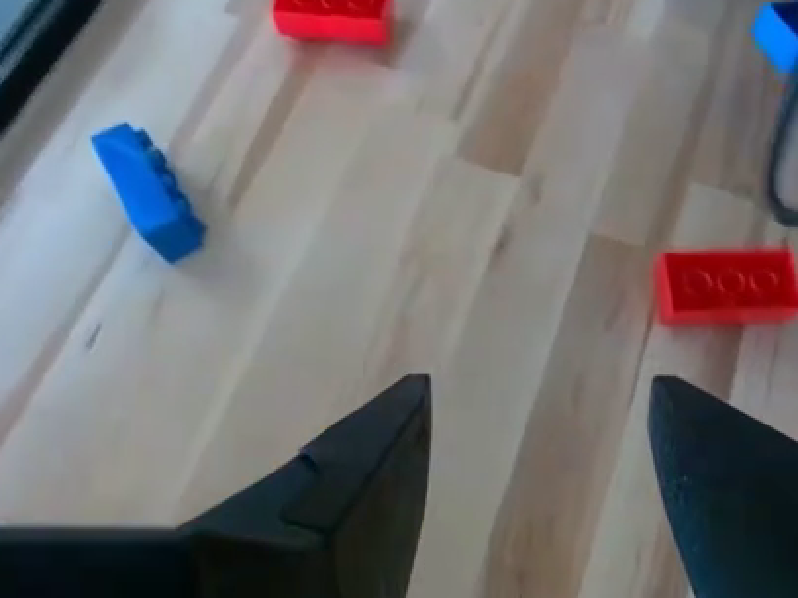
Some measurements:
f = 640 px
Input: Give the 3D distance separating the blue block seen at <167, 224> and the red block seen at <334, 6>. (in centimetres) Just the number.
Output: 15.6
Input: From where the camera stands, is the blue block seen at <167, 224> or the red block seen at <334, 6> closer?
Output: blue block
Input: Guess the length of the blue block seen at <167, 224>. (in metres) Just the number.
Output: 0.072
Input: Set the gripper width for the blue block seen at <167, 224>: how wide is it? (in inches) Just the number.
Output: 1.0
